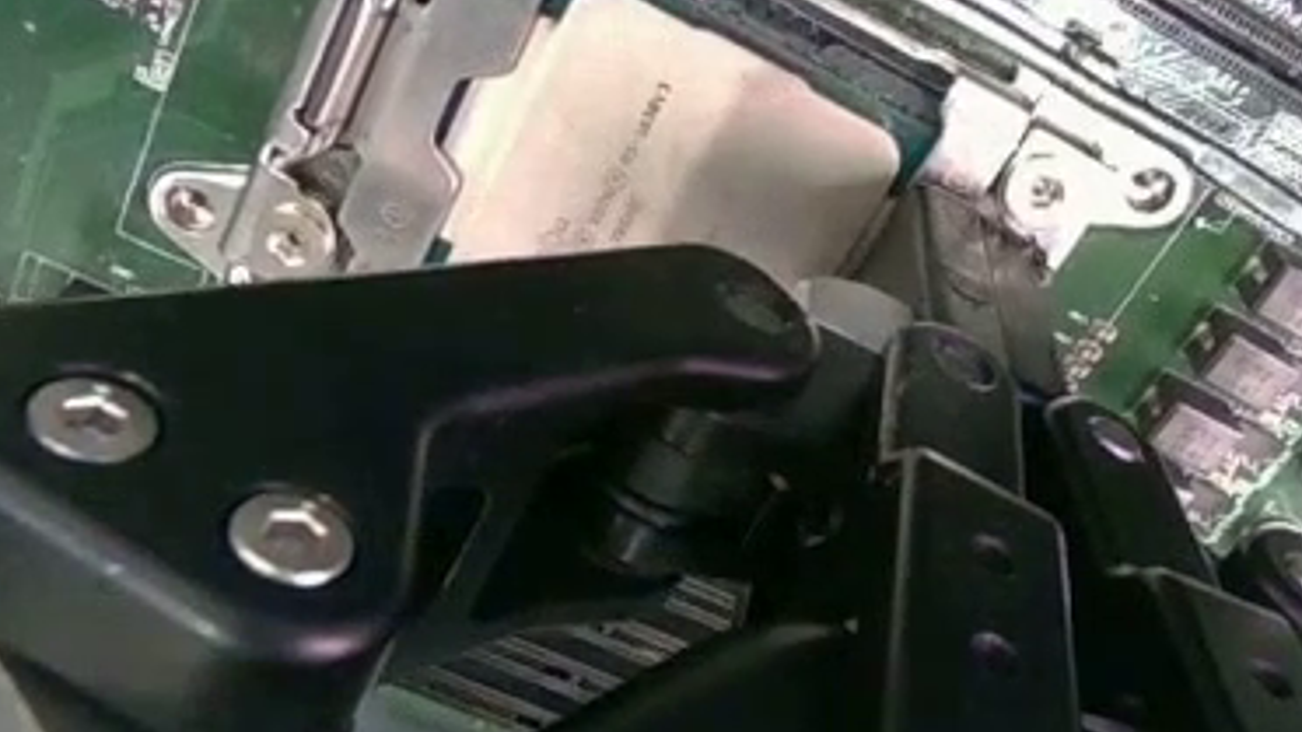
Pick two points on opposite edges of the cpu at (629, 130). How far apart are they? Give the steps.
Physical size: about 4.6 cm
Opposite edges: (465, 119), (898, 150)
Apparent size = sqrt((898 - 465)^2 + (150 - 119)^2) = 434 px
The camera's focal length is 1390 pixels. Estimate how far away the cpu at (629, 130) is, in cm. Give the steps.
Distance from the camera = focal length * physical size / apparent size = 1390 * 4.6 / 434 = 14.7 cm
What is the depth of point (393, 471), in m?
0.08
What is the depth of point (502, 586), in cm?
10.5
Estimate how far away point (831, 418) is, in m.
0.12
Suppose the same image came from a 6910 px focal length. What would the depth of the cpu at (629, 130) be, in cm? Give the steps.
Distance from the camera = focal length * physical size / apparent size = 6910 * 4.6 / 434 = 73.2 cm
